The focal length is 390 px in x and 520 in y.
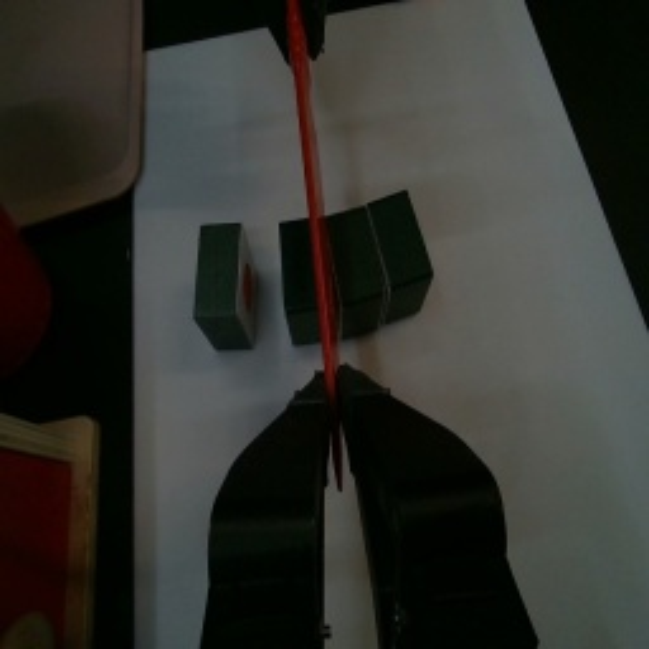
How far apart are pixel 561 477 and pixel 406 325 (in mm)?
95

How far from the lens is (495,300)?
0.711 feet

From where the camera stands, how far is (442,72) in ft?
0.85

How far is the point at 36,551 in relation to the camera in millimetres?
167

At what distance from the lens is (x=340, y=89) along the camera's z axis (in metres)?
0.26

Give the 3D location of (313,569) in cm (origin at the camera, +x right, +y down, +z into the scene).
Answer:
(-0.2, 3.2, 7.1)

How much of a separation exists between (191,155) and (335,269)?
0.13 meters

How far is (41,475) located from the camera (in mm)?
176

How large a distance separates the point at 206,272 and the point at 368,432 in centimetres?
11.9

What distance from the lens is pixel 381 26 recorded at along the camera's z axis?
0.893 feet

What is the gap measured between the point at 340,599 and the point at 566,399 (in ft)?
0.45

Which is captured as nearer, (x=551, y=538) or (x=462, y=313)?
(x=551, y=538)

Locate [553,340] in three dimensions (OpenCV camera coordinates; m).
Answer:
(0.123, 0.004, 0.209)

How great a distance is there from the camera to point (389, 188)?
23.8 cm

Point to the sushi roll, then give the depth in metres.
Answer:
[361, 264], 0.186 metres

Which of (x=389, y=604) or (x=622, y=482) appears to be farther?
(x=622, y=482)

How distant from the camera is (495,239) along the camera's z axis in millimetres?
226
